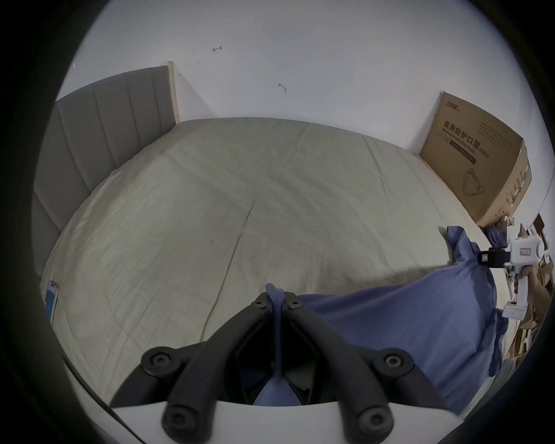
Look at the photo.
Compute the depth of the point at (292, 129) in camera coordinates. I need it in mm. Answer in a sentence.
The point at (292, 129) sits 603 mm from the camera.

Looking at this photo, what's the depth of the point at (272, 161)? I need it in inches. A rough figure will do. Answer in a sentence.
From the viewpoint of this photo, the point at (272, 161) is 15 in away.

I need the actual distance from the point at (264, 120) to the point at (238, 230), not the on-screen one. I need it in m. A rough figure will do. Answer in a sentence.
The point at (264, 120) and the point at (238, 230) sit about 0.65 m from each other.

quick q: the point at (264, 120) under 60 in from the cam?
yes

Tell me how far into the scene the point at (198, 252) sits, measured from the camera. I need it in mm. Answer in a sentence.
The point at (198, 252) is at a depth of 209 mm.

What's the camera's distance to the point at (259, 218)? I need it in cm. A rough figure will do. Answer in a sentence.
Seen from the camera, the point at (259, 218) lies at a depth of 26 cm.

